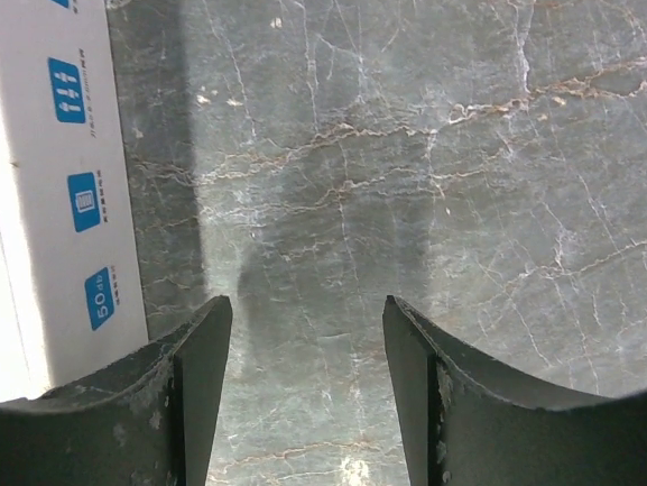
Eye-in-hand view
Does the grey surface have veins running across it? Yes, the grey surface has pale and brownish veins running across it.
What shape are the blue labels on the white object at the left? The blue labels are roughly rectangular.
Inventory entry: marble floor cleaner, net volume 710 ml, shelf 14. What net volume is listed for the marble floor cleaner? The listed net volume is 710 ml.
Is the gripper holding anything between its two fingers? No, there is nothing held between the gripper's fingers.
how far behind the box wall at [63, 177], depth-wise, is the spot at pixel [636, 269] (inches)? Just the number. 2.0
